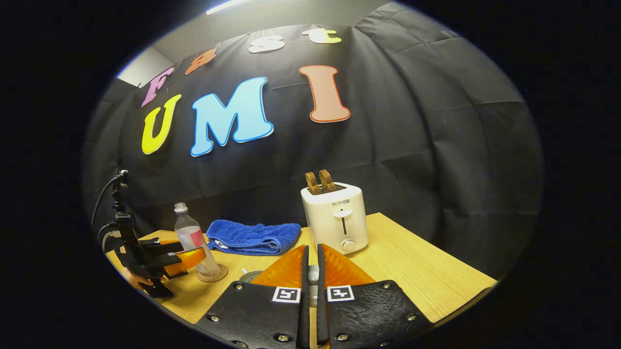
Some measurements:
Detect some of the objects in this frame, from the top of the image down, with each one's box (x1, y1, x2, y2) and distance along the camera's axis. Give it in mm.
- blue letter M: [191, 77, 274, 157], 473 mm
- white toaster: [301, 182, 368, 254], 282 mm
- clear plastic bottle: [174, 202, 219, 276], 211 mm
- blue towel: [206, 220, 301, 255], 427 mm

